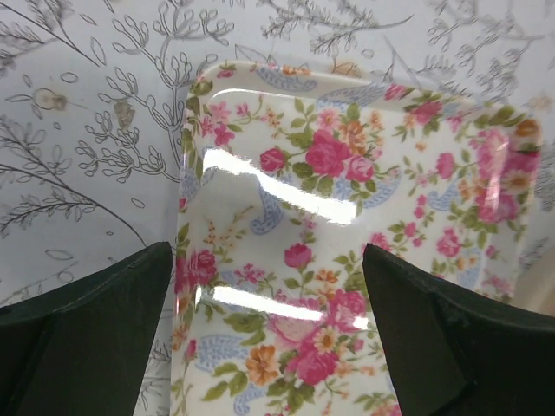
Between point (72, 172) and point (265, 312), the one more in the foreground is point (72, 172).
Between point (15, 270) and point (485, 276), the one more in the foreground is point (15, 270).
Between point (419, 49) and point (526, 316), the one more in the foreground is point (526, 316).
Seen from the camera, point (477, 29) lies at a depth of 20 cm.
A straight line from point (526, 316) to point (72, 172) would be 17 cm long.
